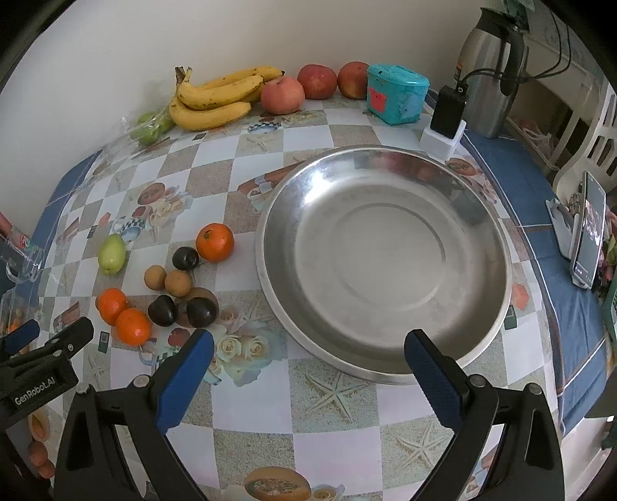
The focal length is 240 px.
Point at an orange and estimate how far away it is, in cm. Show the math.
Location: (215, 239)
Edge pixels: (206, 260), (224, 224)
Size in pixels = √((224 - 206)² + (260 - 224)²) = 40 px
Actual size ≈ 3.6 cm
Distance from the camera = focal length × actual size / size in pixels = 240 × 3.6 / 40 = 21.6 cm
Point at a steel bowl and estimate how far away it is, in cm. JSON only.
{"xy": [373, 244], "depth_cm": 21.5}
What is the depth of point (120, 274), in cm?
22.4
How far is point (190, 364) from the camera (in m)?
0.081
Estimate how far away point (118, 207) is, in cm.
27.8
